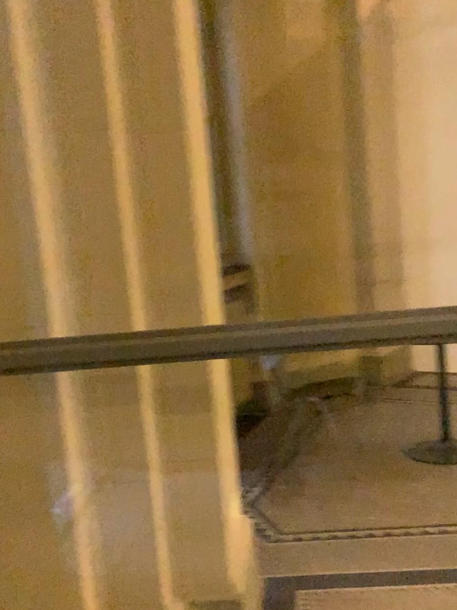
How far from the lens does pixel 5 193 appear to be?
6.69 feet

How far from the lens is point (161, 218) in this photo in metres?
2.40

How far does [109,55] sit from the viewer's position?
2261mm

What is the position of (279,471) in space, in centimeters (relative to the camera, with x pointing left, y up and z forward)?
(-27, -88, 416)

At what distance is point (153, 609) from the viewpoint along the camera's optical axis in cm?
243

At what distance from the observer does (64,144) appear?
7.26ft

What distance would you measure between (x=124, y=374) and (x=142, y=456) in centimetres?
27

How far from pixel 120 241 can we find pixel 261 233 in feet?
1.91

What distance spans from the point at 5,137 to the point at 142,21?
1.99 ft

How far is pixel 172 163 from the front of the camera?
236 cm

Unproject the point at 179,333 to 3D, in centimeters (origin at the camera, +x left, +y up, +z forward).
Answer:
(11, -7, 184)

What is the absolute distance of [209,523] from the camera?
2613 mm

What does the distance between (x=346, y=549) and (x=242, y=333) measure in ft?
5.69

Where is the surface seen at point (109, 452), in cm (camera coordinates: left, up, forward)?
(35, -43, 231)

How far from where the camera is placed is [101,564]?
231 centimetres

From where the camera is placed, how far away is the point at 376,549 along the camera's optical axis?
319cm
